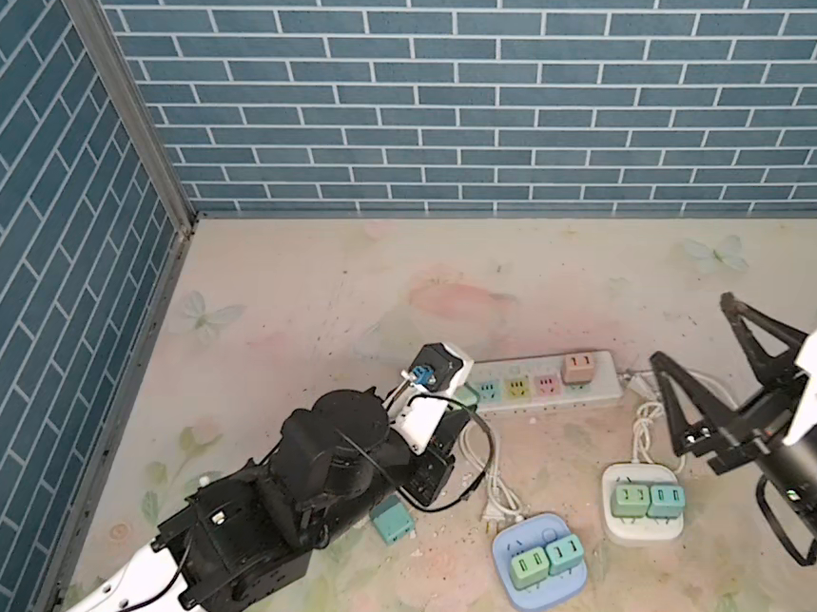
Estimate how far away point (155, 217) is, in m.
1.191
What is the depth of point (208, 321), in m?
1.095
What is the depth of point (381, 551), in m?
0.865
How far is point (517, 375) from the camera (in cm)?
99.4
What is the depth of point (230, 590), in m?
0.467
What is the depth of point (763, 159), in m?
1.188
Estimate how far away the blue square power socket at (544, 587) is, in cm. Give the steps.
Real size: about 10.5 cm
Edge pixels: (499, 592), (588, 582)
Size in pixels = sqrt((588 - 499)^2 + (592 - 582)^2) = 90 px
Focal length: about 700 px
Distance = focal length * real size / size in pixels = 700 * 10.5 / 90 = 81.7 cm
